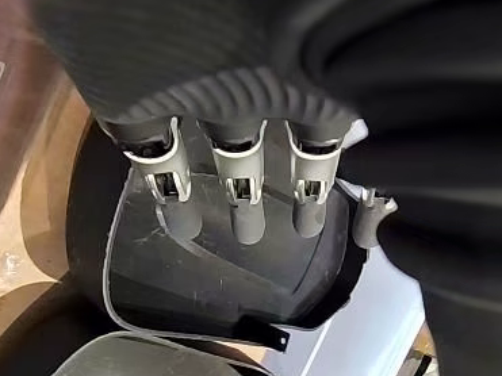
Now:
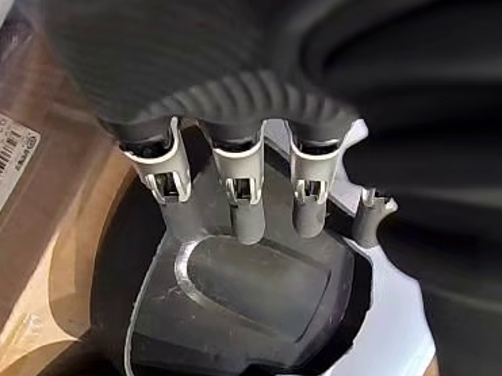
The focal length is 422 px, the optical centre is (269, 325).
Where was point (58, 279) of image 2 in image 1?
[31, 214]
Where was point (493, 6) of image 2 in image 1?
on the gripper
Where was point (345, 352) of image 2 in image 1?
[342, 305]
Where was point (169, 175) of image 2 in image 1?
on the gripper
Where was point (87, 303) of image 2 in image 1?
[63, 242]
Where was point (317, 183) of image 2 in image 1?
on the gripper
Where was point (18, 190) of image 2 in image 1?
out of view
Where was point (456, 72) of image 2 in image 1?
on the gripper
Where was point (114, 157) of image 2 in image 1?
hidden
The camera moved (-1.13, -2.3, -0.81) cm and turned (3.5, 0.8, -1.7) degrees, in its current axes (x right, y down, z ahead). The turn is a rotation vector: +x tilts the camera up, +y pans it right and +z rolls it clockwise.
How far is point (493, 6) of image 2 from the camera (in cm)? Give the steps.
In image 1: it moves with the camera, so can't triangulate
Depth by eye ≈ 4.3 cm
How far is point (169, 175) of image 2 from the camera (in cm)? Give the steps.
In image 1: it moves with the camera, so can't triangulate
Depth by eye ≈ 13.8 cm
